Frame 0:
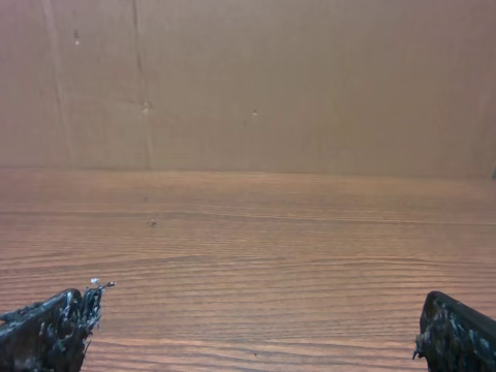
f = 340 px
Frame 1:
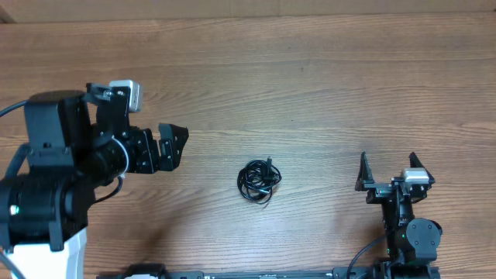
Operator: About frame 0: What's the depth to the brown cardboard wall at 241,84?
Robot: 573 millimetres or so.
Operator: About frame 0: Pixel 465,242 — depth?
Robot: About 437 millimetres.
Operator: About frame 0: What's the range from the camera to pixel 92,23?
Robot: That's 538 millimetres.
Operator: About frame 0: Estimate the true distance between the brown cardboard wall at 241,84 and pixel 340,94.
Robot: Roughly 173 millimetres.
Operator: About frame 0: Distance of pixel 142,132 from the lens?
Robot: Depth: 611 millimetres.
